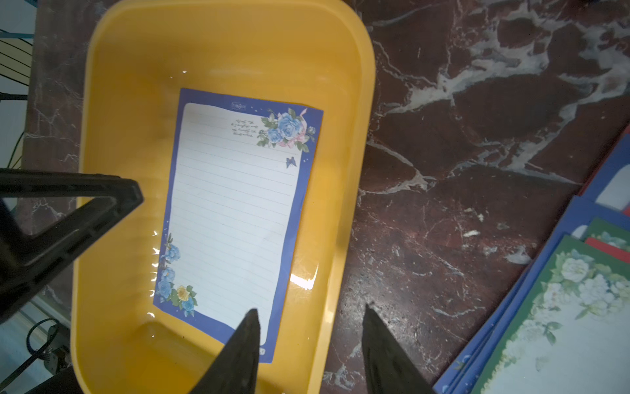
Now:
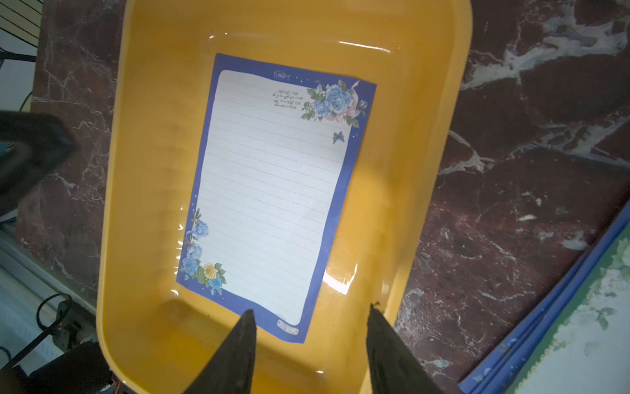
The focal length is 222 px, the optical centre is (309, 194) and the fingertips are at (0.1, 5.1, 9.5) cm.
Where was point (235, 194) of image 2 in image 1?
[202, 219]
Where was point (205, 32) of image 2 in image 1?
[168, 70]
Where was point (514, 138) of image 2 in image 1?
[453, 156]
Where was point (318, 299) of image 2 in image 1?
[281, 319]
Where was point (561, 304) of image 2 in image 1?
[508, 320]
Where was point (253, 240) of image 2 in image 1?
[220, 263]
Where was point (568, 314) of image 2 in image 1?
[514, 329]
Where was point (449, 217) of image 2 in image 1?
[398, 234]
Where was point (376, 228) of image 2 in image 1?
[329, 247]
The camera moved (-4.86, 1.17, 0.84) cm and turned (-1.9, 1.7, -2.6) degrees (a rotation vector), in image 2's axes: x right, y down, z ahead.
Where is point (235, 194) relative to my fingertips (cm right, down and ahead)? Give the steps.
Same point in image 1: (202, 219)
Lens distortion: small
With the camera's turn undone = (202, 219) rotated by (1.9, -1.7, 2.6) degrees = (193, 207)
Disparity in x = 193 - 235 = -42 px
Pixels from centre = 193 - 309 = -116 px
Depth = (focal length * move right - pixels from centre * move ahead) / disparity = (222 * (-4.86) - (-116) * 0.84) / (-42) = (-1078.92 - (-97.44)) / (-42) = -981.48 / (-42) = 23.4 cm
Right of the camera = (x - centre x) * depth / focal length = (235 - 309) * 23.4 / 222 = -7.8 cm
Down from the camera = (y - centre y) * depth / focal length = (194 - 194) * 23.4 / 222 = 0.0 cm
From the fingertips = (right, down, depth) - fingertips = (-7.8, 0.0, 23.4) - (0.1, 5.1, 9.5) = (-7.9, -5.1, 13.9) cm
Between the fingers? no
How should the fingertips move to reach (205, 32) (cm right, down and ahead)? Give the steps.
Same point in image 1: (168, 70)
Lens distortion: small
With the camera's turn undone = (168, 70) rotated by (1.9, -1.7, 2.6) degrees = (162, 51)
Disparity in x = 162 - 205 = -43 px
Pixels from centre = 162 - 309 = -147 px
Depth = (focal length * move right - pixels from centre * move ahead) / disparity = (222 * (-4.86) - (-147) * 0.84) / (-43) = (-1078.92 - (-123.48)) / (-43) = -955.44 / (-43) = 22.2 cm
Right of the camera ≈ -10.5 cm
Down from the camera ≈ -15.0 cm
From the fingertips = (right, down, depth) - fingertips = (-10.5, -15.0, 22.2) - (0.1, 5.1, 9.5) = (-10.6, -20.1, 12.7) cm
Between the fingers? no
